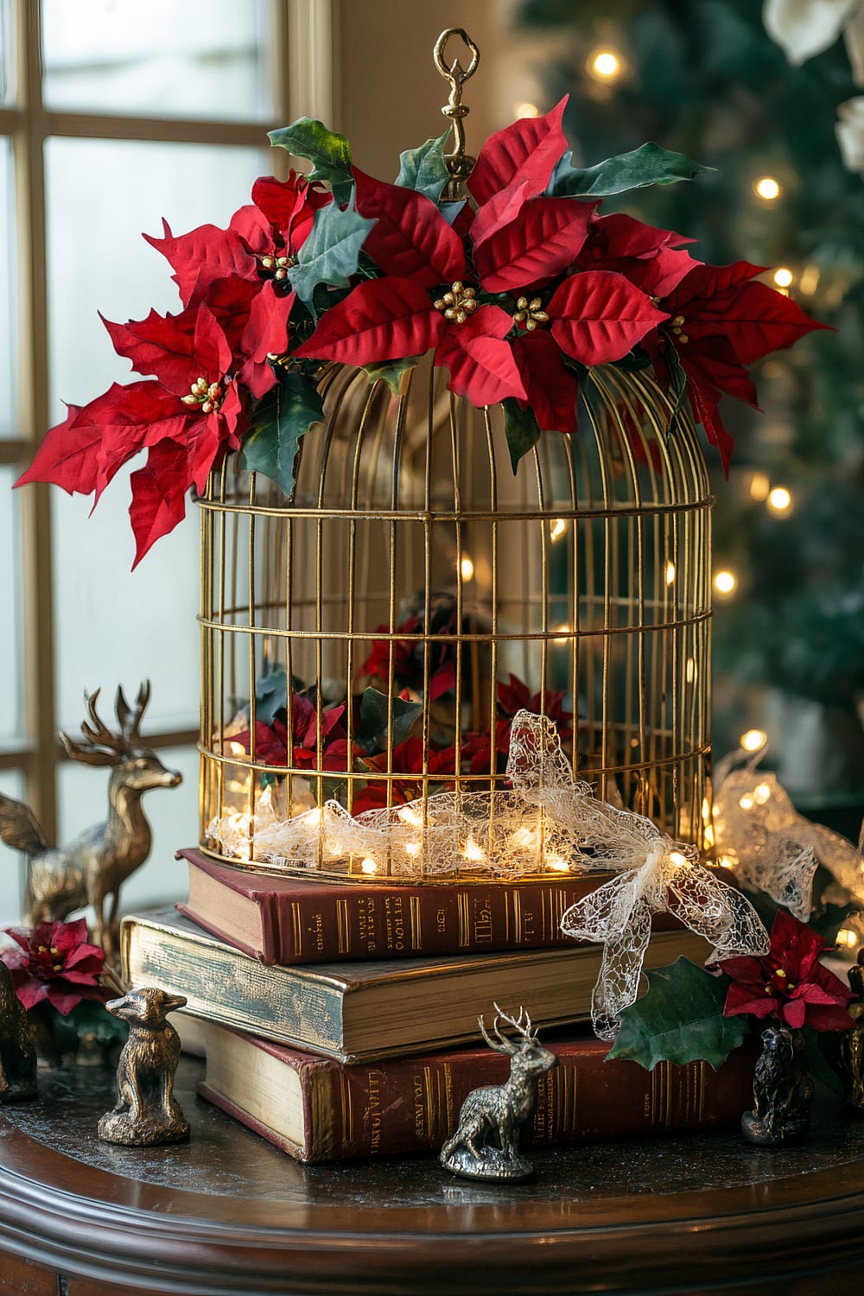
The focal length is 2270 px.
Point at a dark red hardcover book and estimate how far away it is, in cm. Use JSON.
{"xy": [443, 1083], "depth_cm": 111.4}
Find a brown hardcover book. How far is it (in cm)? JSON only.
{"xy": [370, 987], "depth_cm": 109.9}
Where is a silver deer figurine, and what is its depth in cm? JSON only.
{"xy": [498, 1108], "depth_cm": 107.1}
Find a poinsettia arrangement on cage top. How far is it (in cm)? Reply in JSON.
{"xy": [412, 301], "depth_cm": 109.6}
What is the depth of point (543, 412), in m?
1.104
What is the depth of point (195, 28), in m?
1.575
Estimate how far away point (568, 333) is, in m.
1.102
